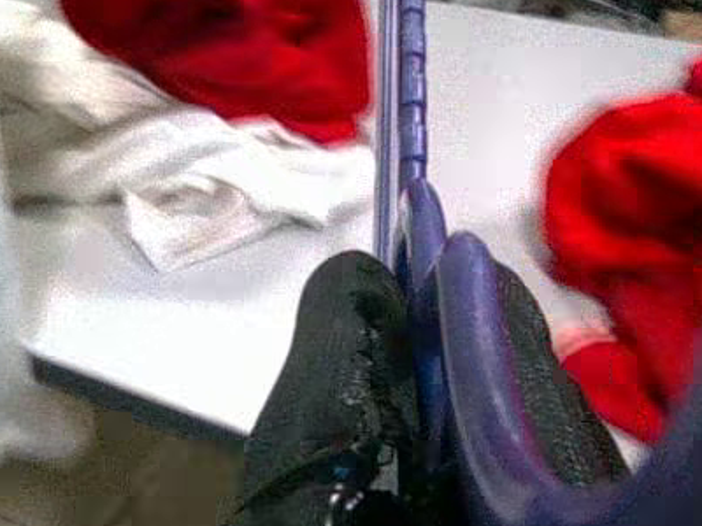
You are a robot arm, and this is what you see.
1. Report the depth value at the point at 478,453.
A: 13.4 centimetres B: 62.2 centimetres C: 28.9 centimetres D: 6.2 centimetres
D
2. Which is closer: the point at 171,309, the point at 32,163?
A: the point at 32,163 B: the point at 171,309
B
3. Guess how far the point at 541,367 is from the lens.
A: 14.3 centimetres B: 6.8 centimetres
B
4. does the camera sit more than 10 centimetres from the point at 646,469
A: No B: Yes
A
